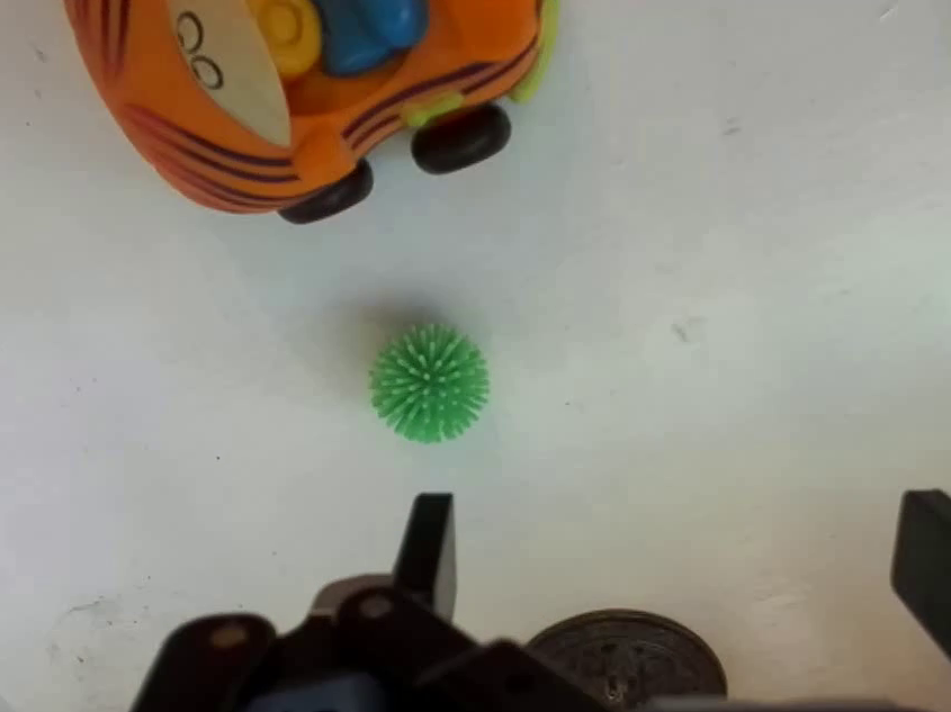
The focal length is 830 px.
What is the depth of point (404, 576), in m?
0.125
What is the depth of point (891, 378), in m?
0.284
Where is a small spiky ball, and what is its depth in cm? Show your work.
Pixel: (427, 375)
Edge pixels: (389, 425), (472, 342)
Span in the image = √((472 − 389)² + (425 − 342)²) = 117 px
True span ≈ 3.7 cm
Distance = focal length × true span ÷ span in the image = 830 × 3.7 ÷ 117 = 26.2 cm
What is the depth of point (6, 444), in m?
0.301
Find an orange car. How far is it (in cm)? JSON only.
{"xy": [257, 119], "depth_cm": 19.0}
